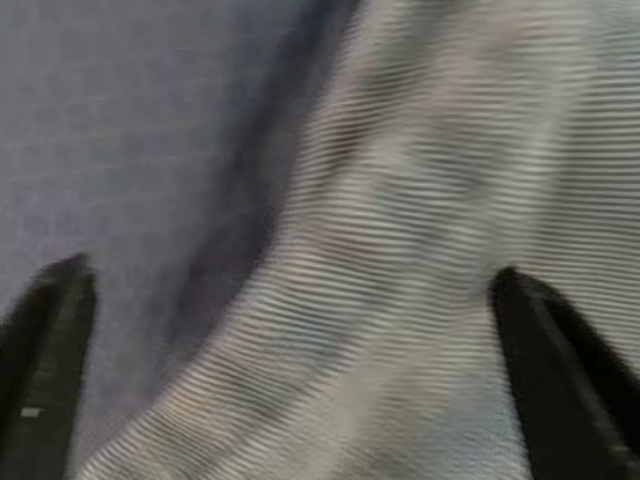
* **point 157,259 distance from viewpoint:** 17.5 centimeters
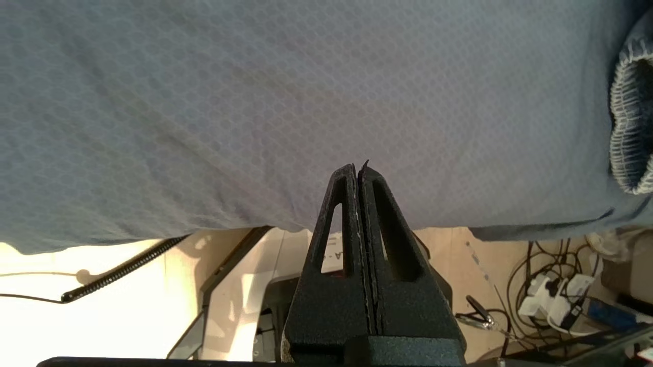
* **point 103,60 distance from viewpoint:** 18.3 centimeters
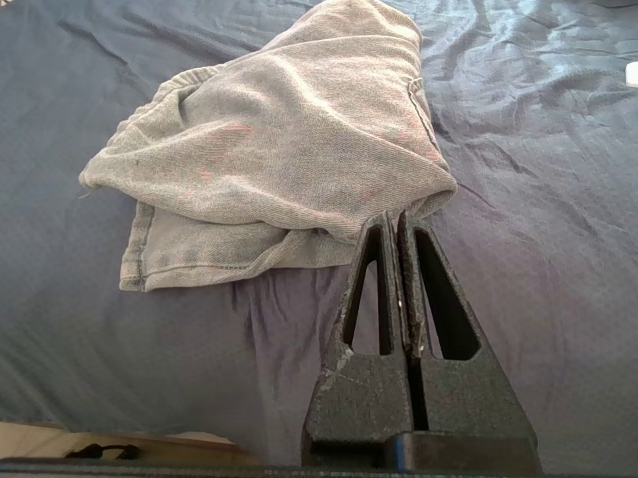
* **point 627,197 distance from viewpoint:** 36.0 centimeters
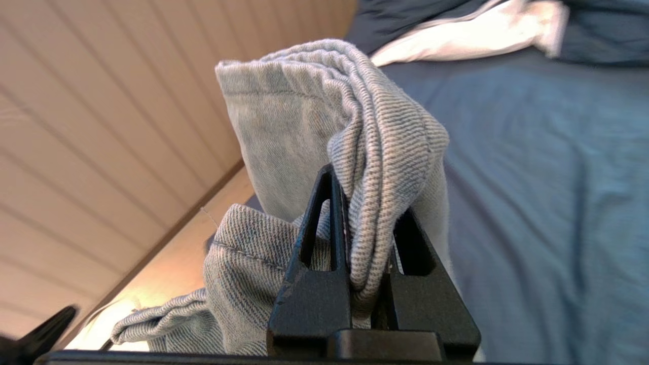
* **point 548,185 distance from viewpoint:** 63.4 centimeters
